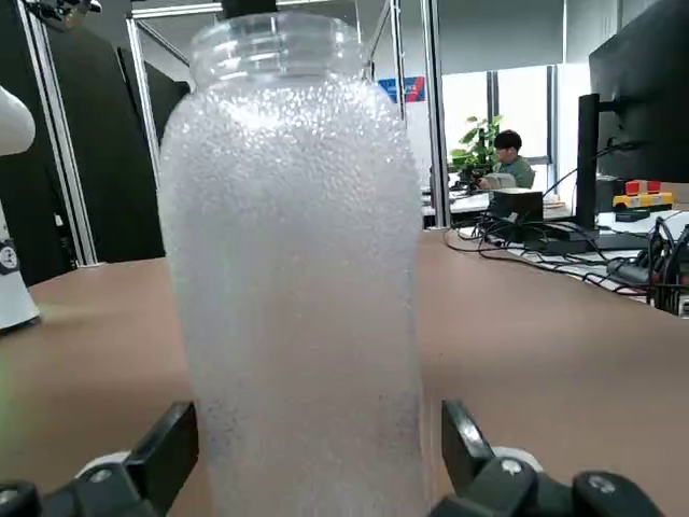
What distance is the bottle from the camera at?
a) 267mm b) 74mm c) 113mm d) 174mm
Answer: c) 113mm
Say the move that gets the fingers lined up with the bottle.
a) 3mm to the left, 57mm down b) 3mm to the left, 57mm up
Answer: b) 3mm to the left, 57mm up
